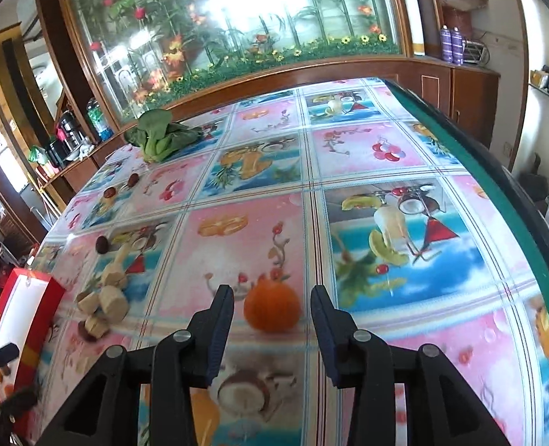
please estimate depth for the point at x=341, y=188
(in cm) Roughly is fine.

22 cm

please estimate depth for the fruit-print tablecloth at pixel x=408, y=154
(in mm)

240 mm

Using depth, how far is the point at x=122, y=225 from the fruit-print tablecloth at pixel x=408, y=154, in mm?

389 mm

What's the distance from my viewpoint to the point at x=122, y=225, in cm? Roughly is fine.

29 cm

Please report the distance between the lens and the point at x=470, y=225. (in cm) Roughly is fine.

15 cm

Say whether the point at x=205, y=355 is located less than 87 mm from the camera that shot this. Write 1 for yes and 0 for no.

1

